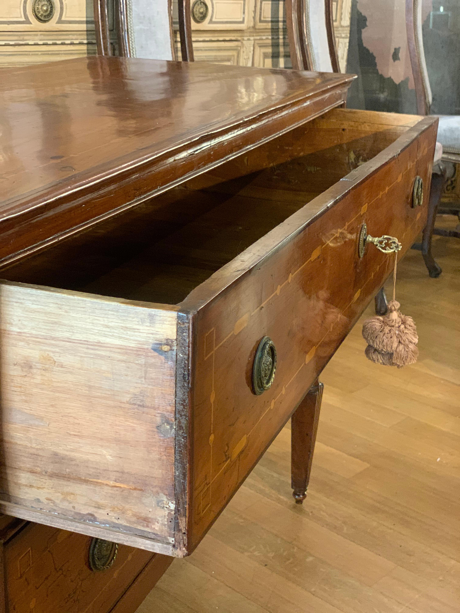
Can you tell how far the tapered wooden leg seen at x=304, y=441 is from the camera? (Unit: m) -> 1.62 metres
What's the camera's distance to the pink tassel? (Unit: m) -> 1.38 metres
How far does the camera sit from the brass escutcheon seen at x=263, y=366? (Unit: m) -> 1.00 metres
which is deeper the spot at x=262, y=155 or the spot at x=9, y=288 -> the spot at x=262, y=155
